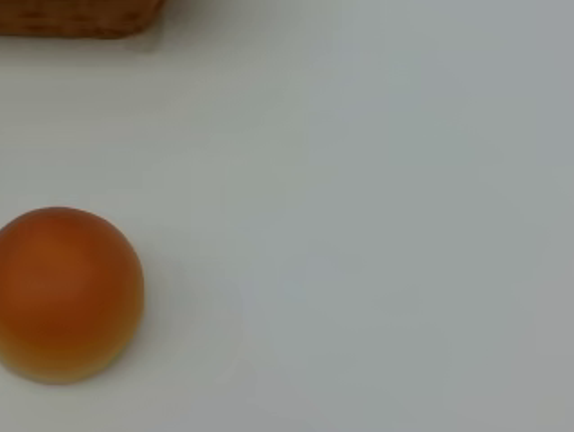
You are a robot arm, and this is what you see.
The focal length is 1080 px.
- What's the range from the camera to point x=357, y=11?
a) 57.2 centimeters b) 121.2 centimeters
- a
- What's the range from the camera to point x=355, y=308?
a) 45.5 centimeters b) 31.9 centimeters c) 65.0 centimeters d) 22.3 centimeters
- a
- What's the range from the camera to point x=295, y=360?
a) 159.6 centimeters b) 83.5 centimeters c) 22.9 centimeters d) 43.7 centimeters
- d
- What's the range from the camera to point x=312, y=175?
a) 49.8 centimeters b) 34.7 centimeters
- a
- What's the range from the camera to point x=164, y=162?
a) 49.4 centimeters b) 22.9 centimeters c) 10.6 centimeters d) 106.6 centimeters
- a
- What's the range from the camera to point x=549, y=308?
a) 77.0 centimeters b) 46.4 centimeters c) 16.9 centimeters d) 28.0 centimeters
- b
